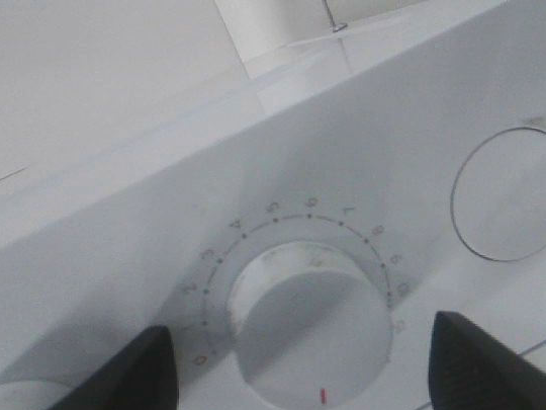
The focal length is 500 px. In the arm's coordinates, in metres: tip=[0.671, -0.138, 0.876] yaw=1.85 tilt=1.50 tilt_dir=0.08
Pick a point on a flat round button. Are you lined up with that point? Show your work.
Flat round button: pixel (514, 193)
Where the gripper would land if lowered straight down: (346, 337)
Error right in the image ≈ -0.016 m (measured in the arm's xy plane; from this camera angle, the point appears right of the landing spot)
Error up in the image ≈ -0.015 m (measured in the arm's xy plane; from this camera angle, the point appears above the landing spot)
Image right, in the arm's axes = (cos(yaw), sin(yaw)) = (cos(1.85), sin(1.85)) = (-0.276, 0.961)
Image up, in the arm's axes = (-sin(yaw), cos(yaw)) = (-0.961, -0.276)
Move = error right × image right + error up × image up = -0.016 × (-0.276, 0.961) + (-0.015) × (-0.961, -0.276) = (0.019, -0.011) m
Goal = tip + move = (0.671, -0.138) + (0.019, -0.011) = (0.690, -0.149) m
Length of the move = √(0.019² + (-0.011)²) = 0.022 m
Lined up (within 0.02 m)? 0.022 ≥ 0.02, so no
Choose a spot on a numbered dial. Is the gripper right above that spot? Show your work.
Numbered dial: pixel (309, 324)
Where the gripper would land if lowered straight down: (346, 337)
Error right in the image ≈ -0.008 m
Error up in the image ≈ 0.006 m
Image right, in the arm's axes = (cos(yaw), sin(yaw)) = (cos(1.85), sin(1.85)) = (-0.276, 0.961)
Image up, in the arm's axes = (-sin(yaw), cos(yaw)) = (-0.961, -0.276)
Move = error right × image right + error up × image up = -0.008 × (-0.276, 0.961) + 0.006 × (-0.961, -0.276) = (-0.004, -0.009) m
Goal = tip + move = (0.671, -0.138) + (-0.004, -0.009) = (0.667, -0.147) m
Length of the move = √((-0.004)² + (-0.009)²) = 0.010 m
Lined up (within 0.02 m)? 0.010 < 0.02, so yes
